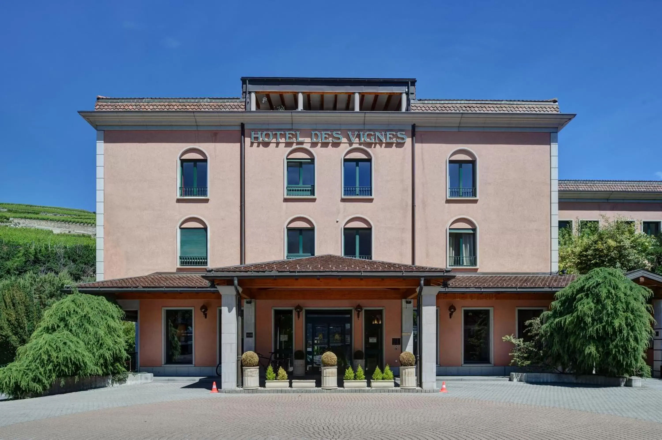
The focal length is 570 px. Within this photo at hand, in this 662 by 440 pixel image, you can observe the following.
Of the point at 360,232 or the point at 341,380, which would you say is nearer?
the point at 341,380

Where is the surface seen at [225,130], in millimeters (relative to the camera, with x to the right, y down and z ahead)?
(-4544, -3858, 24625)

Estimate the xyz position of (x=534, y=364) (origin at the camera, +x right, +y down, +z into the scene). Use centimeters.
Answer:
(768, 544, 2148)

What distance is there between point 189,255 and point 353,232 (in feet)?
23.1

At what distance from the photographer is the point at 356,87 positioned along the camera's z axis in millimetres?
26047

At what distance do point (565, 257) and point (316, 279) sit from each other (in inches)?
671

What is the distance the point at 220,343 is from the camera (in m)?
22.8

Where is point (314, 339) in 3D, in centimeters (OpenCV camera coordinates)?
(-69, 487, 2312)

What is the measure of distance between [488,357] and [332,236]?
8117mm

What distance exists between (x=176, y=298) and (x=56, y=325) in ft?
15.2

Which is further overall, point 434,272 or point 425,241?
point 425,241

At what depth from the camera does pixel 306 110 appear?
87.6ft

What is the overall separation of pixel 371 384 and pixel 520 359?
6.80 meters

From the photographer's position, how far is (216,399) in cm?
1672

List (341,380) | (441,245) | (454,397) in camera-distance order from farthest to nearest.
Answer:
1. (441,245)
2. (341,380)
3. (454,397)

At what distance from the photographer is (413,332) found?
2266 centimetres

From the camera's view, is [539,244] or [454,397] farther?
[539,244]

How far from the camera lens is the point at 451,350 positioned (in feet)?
76.0

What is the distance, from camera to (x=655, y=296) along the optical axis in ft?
69.5

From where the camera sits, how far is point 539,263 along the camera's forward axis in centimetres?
2456

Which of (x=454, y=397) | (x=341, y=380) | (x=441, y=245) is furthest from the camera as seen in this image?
(x=441, y=245)

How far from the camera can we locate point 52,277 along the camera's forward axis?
2984cm

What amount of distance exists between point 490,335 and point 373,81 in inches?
483
